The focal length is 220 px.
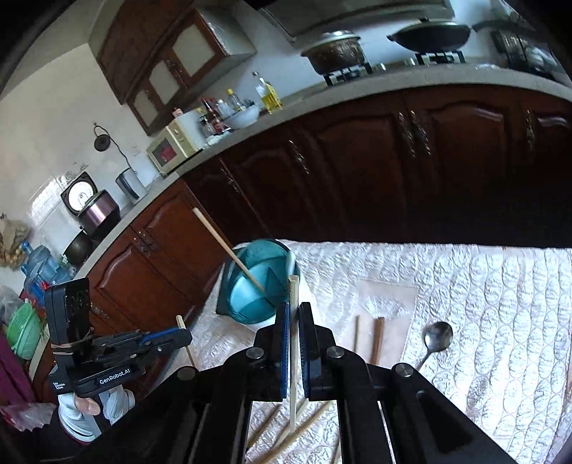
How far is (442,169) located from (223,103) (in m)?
1.159

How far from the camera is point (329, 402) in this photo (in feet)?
0.718

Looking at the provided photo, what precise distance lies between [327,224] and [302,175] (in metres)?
0.254

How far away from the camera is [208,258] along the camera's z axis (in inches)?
52.87

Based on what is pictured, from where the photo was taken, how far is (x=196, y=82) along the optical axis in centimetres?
99.5

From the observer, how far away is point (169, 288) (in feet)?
3.636

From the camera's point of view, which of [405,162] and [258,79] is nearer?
[405,162]

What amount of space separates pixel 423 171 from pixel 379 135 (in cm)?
18.7

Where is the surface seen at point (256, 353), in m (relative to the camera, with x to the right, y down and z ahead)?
(-0.011, 0.046, 0.074)

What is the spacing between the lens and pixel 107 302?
2.634 feet

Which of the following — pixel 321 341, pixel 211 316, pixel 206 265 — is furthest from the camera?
pixel 206 265

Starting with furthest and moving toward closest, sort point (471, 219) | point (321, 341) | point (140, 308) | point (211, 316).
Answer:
point (140, 308) → point (471, 219) → point (211, 316) → point (321, 341)

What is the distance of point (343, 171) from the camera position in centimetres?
76.0

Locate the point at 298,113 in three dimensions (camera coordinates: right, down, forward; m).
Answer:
(0.039, -0.392, 0.656)

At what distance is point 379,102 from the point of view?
0.527 m

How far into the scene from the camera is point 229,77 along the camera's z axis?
3.872 feet

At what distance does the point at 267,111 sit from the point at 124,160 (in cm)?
119.2

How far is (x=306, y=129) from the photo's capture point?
0.702 m

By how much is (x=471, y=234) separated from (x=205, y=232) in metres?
1.401

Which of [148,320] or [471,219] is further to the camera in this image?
[148,320]

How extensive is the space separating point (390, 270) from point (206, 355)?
37.8cm

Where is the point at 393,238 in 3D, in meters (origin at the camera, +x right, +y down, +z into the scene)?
(0.450, 0.018, 0.848)

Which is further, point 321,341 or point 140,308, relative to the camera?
point 140,308
